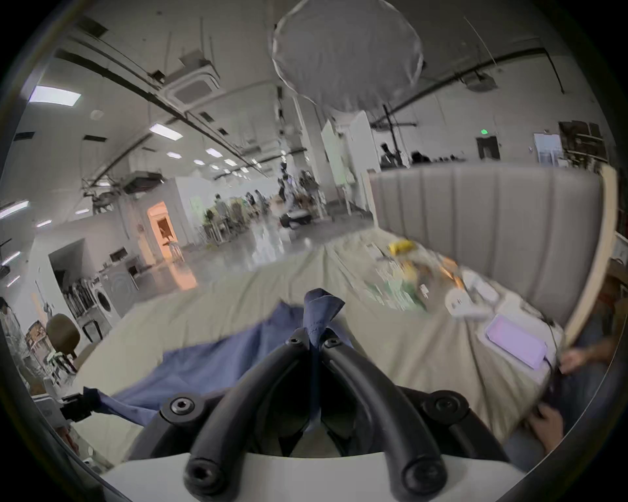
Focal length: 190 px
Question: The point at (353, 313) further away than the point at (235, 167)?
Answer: no

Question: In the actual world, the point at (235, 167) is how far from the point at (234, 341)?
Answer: Just about 7.975 m.

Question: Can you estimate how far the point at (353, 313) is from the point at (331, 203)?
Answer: Best guess: 5.498 m.

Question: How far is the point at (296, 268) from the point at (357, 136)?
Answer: Approximately 2.858 m.

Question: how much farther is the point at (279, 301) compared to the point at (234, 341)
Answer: It's 0.183 m deeper.

